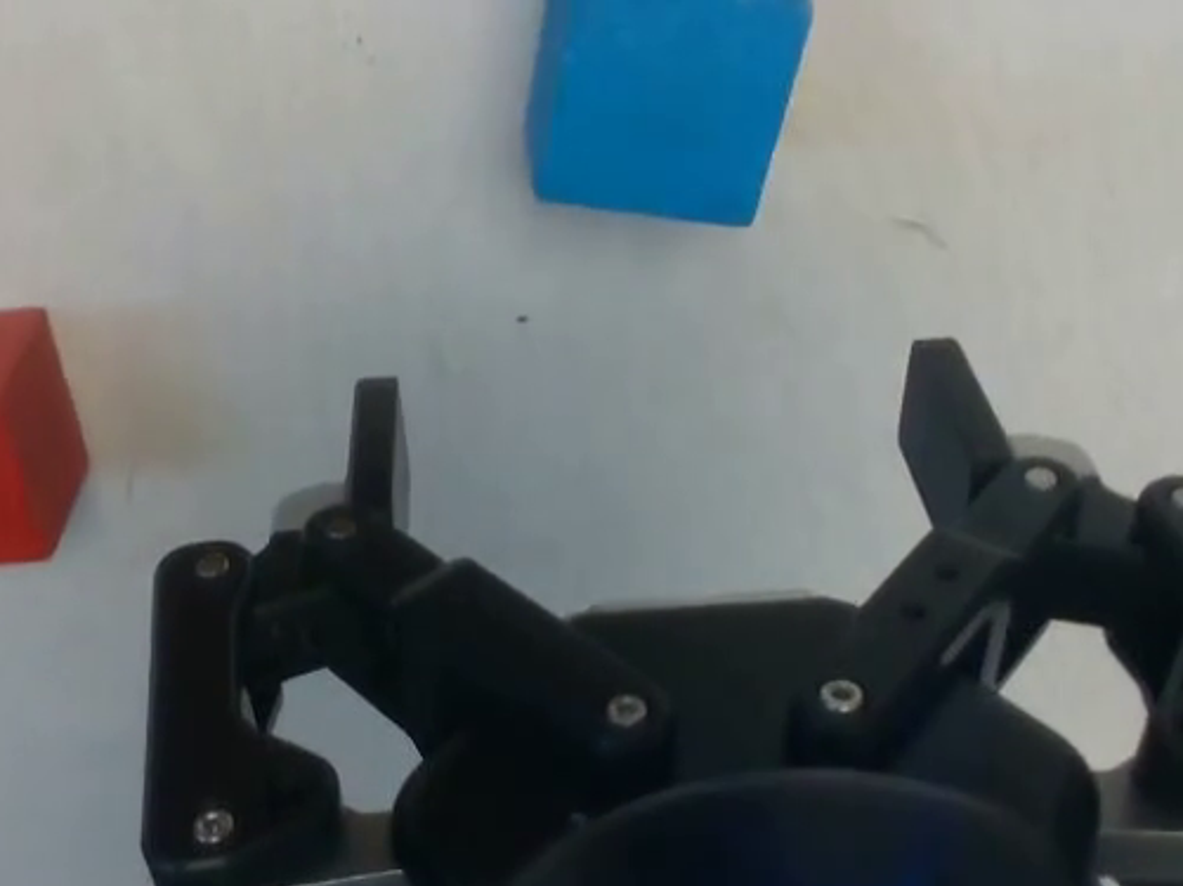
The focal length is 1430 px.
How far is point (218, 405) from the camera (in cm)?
40.4
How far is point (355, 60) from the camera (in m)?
0.346
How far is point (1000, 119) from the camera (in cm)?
35.8
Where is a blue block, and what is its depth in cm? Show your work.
Pixel: (657, 100)
Edges: (535, 83), (783, 114)
Apparent size = √((783 - 535)² + (114 - 83)²) = 250 px
Actual size ≈ 5.5 cm
Depth = focal length · actual size / apparent size = 1430 · 5.5 / 250 = 31.5 cm
